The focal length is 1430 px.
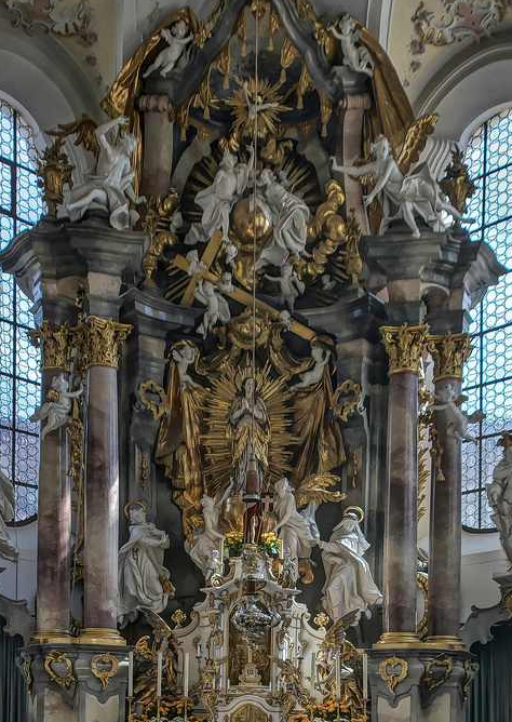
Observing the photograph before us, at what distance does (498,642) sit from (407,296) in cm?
417

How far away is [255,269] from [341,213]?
53.0 inches

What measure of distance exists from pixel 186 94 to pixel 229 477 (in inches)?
190

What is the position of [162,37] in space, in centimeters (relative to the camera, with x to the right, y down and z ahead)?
(-114, -395, 1760)

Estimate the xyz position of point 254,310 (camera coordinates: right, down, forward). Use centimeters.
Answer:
(-2, -56, 1589)

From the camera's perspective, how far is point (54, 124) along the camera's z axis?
1849 cm

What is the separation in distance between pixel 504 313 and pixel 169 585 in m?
5.49

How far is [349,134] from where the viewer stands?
17.9 m

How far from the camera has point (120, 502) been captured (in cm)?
1705

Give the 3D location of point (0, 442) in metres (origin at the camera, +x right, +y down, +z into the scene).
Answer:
(-3.19, 1.02, 17.85)

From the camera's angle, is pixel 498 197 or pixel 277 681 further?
pixel 498 197

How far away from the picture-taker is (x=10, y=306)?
1838 cm

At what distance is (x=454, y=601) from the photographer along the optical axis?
53.3 feet

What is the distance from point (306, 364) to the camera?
1760 centimetres

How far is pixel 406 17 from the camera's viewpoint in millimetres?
17687

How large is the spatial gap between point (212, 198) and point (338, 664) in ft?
19.3

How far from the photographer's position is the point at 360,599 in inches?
647

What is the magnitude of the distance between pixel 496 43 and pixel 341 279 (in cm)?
343

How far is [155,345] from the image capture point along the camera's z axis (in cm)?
1752
